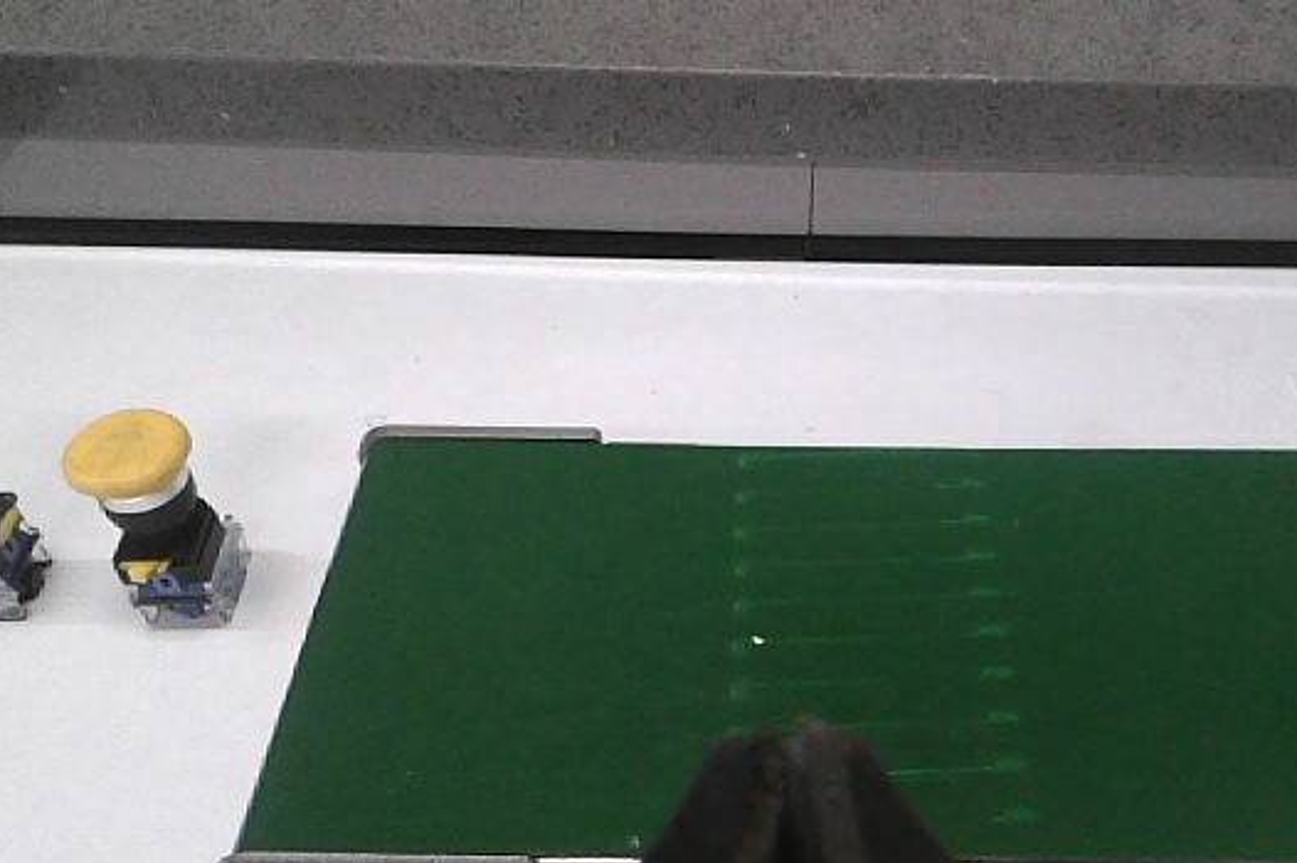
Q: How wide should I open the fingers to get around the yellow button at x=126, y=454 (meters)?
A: 0.04
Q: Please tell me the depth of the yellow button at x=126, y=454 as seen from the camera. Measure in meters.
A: 0.39
